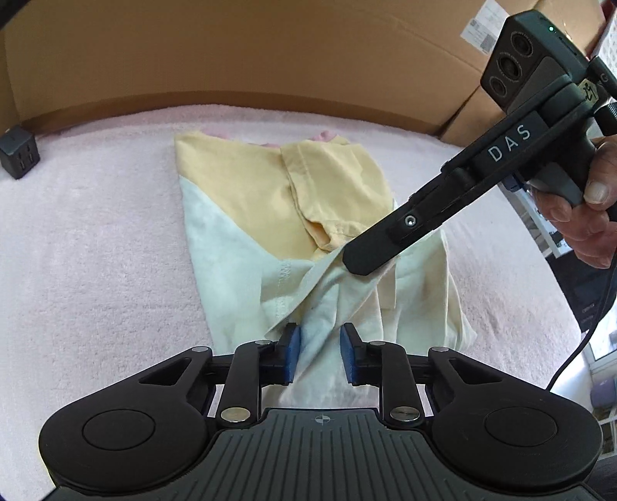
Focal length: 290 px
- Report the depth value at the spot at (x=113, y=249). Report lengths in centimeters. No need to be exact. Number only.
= 18
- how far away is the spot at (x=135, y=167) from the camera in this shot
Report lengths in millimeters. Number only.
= 227
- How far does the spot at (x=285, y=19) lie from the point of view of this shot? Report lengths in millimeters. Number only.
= 221
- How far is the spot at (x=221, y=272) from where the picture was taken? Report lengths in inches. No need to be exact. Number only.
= 8
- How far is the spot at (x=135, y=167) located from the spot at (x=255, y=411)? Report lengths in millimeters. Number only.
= 263
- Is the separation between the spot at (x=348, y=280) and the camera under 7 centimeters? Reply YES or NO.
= NO
